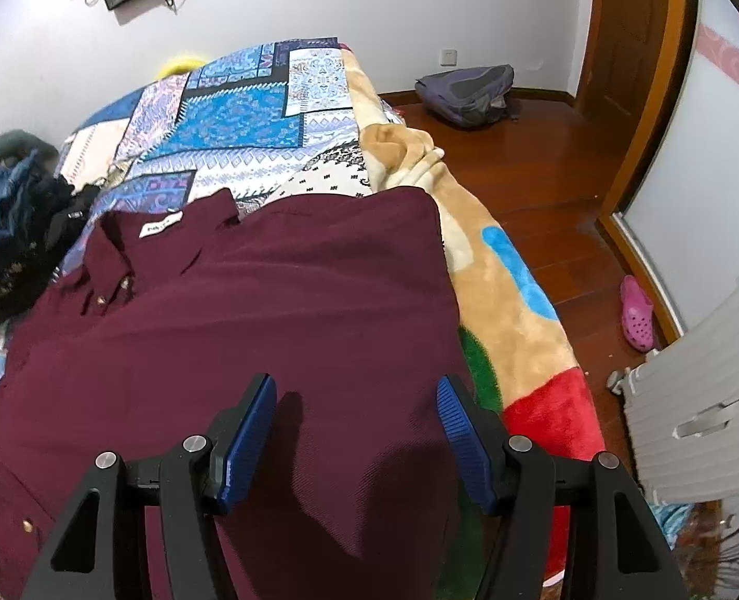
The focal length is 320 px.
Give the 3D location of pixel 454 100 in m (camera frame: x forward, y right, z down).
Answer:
(1.121, 0.364, -0.831)

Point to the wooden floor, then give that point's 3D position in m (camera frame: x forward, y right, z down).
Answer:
(561, 176), at (1.072, 0.793, -0.503)

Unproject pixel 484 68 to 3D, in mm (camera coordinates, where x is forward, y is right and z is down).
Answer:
(1112, 538, -1052)

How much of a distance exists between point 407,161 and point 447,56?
1449mm

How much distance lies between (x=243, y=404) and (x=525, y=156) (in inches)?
55.51

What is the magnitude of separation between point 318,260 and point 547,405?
16.2 centimetres

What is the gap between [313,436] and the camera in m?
0.12

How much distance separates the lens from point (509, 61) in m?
1.25

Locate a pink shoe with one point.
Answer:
(637,312)

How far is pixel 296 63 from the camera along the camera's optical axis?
21.16 inches

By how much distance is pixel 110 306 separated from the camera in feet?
0.78

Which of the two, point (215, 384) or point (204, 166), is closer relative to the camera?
point (215, 384)

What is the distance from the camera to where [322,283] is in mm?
170

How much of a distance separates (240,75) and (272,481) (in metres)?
0.72

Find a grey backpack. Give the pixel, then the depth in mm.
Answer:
(468, 94), 1116 mm

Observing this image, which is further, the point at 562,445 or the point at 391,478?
the point at 562,445

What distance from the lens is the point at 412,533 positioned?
0.10 m

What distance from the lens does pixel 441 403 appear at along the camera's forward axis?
11.2 cm

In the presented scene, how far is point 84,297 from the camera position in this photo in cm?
24.0

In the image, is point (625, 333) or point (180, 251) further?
point (625, 333)
